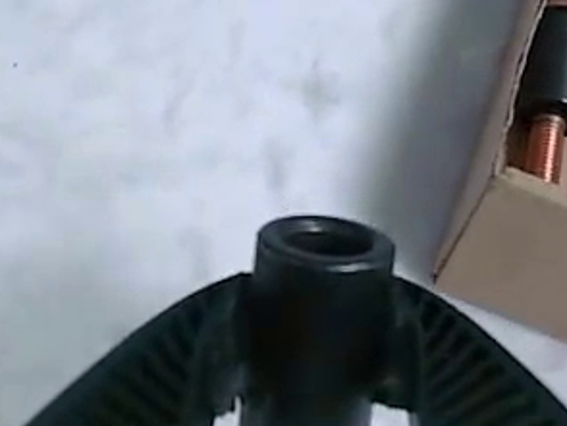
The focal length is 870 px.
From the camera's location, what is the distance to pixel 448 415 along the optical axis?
0.334 feet

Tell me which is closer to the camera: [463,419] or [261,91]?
[463,419]

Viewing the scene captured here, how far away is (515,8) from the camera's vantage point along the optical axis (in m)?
0.247

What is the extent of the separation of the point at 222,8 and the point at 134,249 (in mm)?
75

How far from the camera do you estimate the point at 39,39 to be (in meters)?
0.227

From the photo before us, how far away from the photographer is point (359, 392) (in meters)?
0.122

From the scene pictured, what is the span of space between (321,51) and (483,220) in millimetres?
81

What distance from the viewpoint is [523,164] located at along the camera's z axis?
210 mm

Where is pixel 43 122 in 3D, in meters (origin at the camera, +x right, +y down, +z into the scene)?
(-0.058, -0.022, 0.215)

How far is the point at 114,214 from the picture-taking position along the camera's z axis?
0.671 ft

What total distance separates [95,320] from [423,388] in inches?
4.00

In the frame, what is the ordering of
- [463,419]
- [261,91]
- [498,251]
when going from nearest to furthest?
[463,419] → [498,251] → [261,91]

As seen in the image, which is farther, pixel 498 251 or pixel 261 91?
pixel 261 91

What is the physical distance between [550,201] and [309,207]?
0.216 ft

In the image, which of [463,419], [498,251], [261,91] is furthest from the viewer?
[261,91]

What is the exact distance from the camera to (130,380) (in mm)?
108

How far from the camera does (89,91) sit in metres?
0.221

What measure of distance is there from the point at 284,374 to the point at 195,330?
0.013 meters

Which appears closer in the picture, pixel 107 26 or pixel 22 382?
pixel 22 382

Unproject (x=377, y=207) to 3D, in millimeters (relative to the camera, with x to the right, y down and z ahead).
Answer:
(23, -1, 211)

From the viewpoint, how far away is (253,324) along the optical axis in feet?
0.399

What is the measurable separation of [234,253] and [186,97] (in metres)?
0.046

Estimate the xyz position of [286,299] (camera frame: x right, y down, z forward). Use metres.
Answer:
(0.000, 0.011, 0.116)
